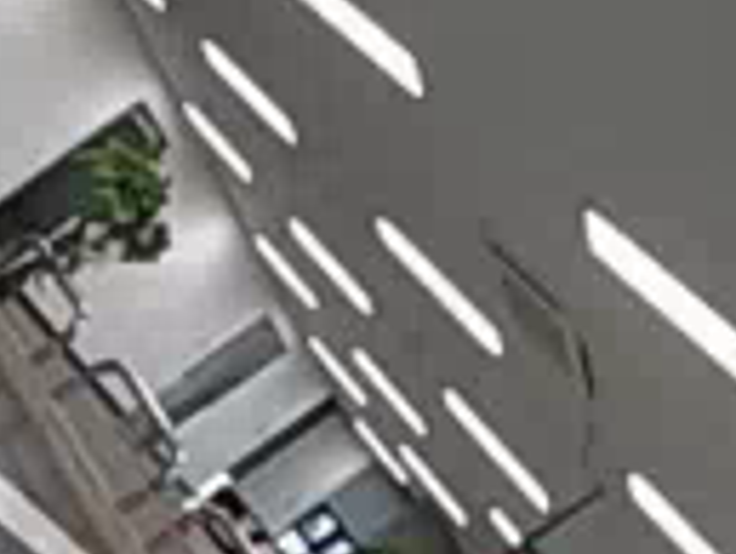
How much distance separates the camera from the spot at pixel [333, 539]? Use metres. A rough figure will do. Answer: 8.5 meters.
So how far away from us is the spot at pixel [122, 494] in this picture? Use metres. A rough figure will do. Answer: 7.1 meters.
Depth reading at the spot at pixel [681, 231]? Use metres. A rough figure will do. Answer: 4.7 meters.
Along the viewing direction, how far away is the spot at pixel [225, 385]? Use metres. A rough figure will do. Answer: 8.6 meters.
